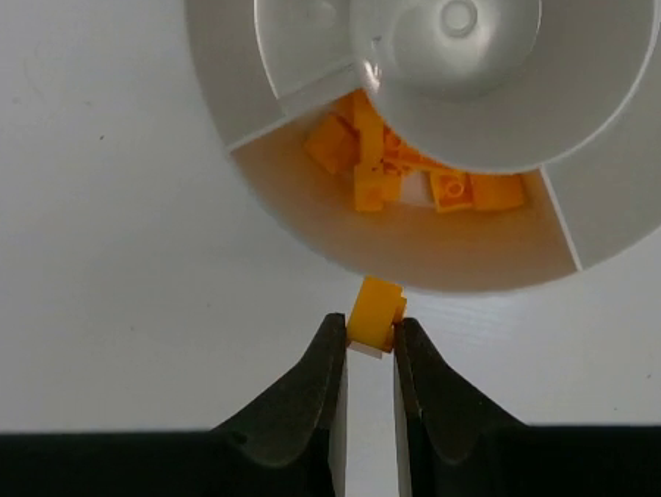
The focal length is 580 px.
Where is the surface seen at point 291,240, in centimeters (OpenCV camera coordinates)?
(-1.7, -0.4, 26.6)

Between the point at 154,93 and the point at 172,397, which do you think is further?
the point at 172,397

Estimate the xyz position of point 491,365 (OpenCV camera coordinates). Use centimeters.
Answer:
(8.0, 5.8, 28.3)

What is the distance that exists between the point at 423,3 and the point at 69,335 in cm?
23.0

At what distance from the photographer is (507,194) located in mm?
201

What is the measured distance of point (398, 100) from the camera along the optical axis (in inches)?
4.93

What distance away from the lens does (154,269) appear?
27.9cm

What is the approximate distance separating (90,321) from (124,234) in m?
0.05

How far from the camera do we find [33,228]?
27.6 cm

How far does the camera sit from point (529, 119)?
128 mm

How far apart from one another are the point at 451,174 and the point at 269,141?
0.07 meters

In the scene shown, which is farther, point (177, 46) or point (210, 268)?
point (210, 268)

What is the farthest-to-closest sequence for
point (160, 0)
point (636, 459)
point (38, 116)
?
1. point (38, 116)
2. point (160, 0)
3. point (636, 459)

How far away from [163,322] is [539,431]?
0.27 m

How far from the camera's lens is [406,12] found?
198 millimetres

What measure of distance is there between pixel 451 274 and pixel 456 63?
0.08 metres

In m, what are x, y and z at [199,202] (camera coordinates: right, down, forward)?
(-0.058, -0.021, 0.263)

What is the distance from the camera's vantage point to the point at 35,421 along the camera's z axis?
323 millimetres

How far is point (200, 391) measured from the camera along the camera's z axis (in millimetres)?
305

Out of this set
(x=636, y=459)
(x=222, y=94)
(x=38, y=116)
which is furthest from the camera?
(x=38, y=116)

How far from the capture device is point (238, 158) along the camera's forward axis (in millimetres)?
156

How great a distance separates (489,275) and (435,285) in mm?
18

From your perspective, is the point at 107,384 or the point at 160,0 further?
the point at 107,384
